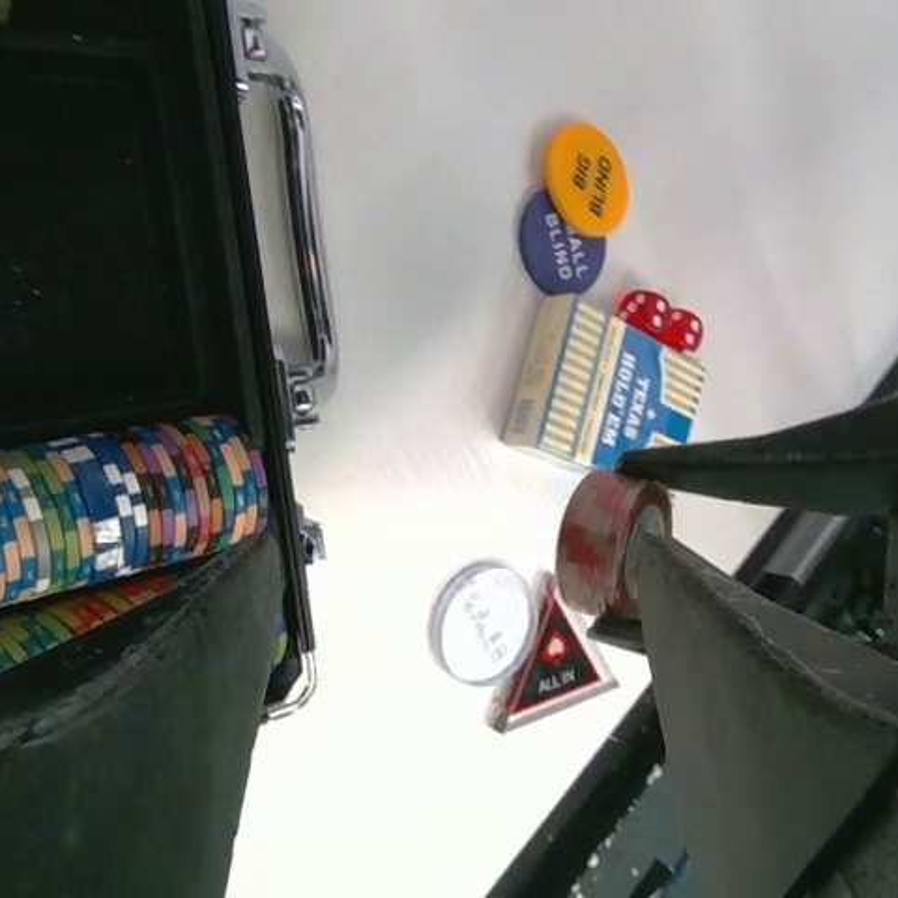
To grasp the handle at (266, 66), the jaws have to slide left.
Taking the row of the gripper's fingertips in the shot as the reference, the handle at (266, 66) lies above it.
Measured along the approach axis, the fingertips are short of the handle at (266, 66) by 16 centimetres.
